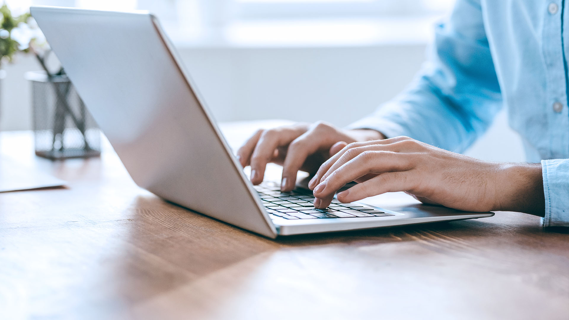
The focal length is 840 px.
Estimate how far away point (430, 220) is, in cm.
74.8
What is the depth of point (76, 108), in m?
1.187
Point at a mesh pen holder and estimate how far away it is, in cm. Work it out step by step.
Pixel: (61, 119)
Endpoints: (37, 72), (80, 157)
Size in the image = sqrt((80 - 37)^2 + (157 - 72)^2) = 95 px
Actual size: about 13.5 cm
Depth = focal length * actual size / size in the image = 840 * 13.5 / 95 = 119.4 cm
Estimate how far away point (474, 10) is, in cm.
118.4
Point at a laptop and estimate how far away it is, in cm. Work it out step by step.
Pixel: (188, 129)
Endpoints: (30, 9), (491, 214)
Size in the image = sqrt((491 - 30)^2 + (214 - 9)^2) = 505 px
Actual size: about 44.4 cm
Depth = focal length * actual size / size in the image = 840 * 44.4 / 505 = 73.9 cm
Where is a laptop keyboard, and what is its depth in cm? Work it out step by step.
Pixel: (306, 206)
Endpoints: (259, 196), (391, 215)
Size in the image = sqrt((391 - 259)^2 + (215 - 196)^2) = 133 px
Actual size: about 12.4 cm
Depth = focal length * actual size / size in the image = 840 * 12.4 / 133 = 78.3 cm
